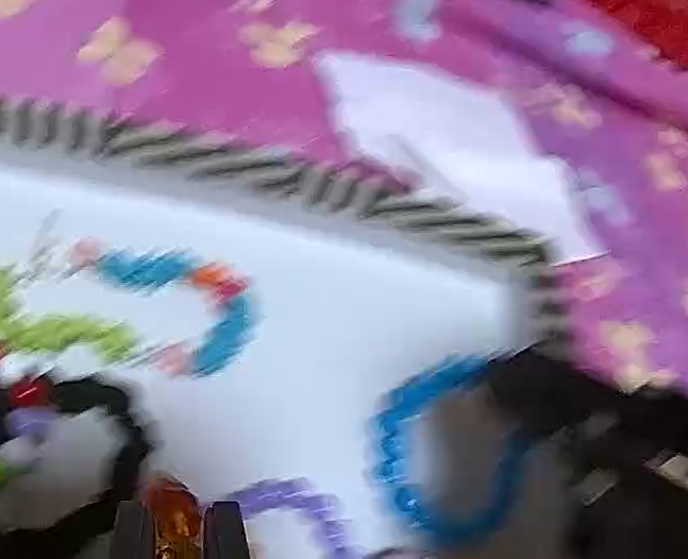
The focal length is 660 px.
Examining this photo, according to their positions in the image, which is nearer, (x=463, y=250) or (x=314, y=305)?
(x=314, y=305)

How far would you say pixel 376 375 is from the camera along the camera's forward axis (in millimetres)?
239

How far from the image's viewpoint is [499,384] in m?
0.192

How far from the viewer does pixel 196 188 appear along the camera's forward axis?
0.240 m

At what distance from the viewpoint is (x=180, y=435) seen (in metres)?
0.196

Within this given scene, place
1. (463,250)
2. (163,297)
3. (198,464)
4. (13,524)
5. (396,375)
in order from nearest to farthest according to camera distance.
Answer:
(13,524)
(198,464)
(163,297)
(396,375)
(463,250)

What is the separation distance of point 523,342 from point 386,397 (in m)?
0.071

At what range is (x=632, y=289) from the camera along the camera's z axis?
1.124 ft

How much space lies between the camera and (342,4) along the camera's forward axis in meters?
0.377

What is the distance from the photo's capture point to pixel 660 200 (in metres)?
0.417

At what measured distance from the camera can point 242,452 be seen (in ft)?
0.662

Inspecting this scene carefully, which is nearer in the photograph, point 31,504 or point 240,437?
point 31,504

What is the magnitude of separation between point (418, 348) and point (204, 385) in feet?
0.286

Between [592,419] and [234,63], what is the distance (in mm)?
241

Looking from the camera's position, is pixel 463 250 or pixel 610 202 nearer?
pixel 463 250

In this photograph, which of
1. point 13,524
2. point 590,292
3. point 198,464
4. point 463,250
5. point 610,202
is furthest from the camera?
point 610,202

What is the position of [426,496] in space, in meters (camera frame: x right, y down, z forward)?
(0.031, 0.074, 0.220)

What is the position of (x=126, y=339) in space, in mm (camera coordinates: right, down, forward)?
(-71, 19, 203)

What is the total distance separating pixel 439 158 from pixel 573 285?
9.2 centimetres

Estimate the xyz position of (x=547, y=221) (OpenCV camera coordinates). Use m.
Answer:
(0.107, -0.031, 0.331)

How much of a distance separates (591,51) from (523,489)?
345mm

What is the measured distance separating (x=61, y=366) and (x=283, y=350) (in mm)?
77

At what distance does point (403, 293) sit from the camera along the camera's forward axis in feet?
0.869
